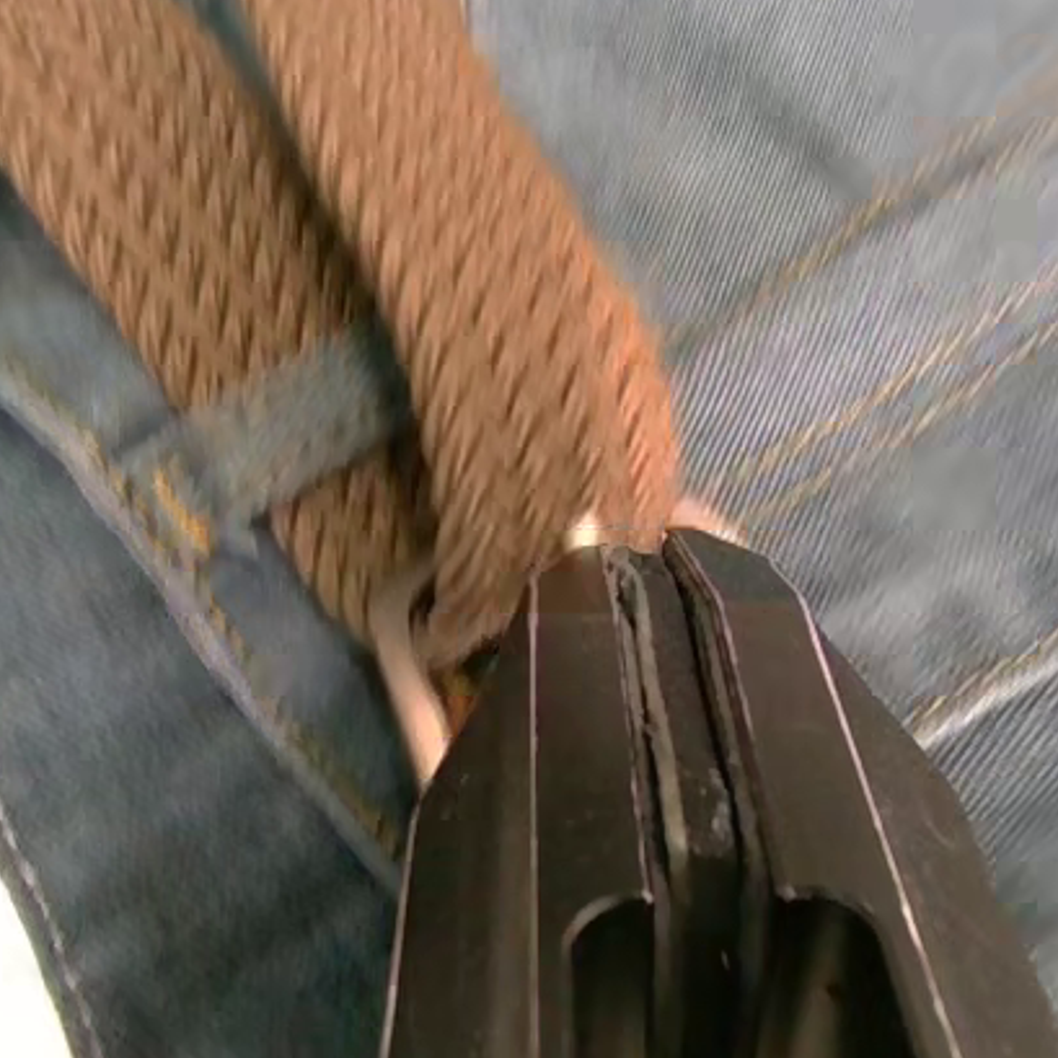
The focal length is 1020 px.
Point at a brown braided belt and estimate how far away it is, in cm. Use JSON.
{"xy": [234, 236], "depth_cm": 11.5}
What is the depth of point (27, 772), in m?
0.10
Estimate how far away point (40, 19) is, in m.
0.12
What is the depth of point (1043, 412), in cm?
13.4
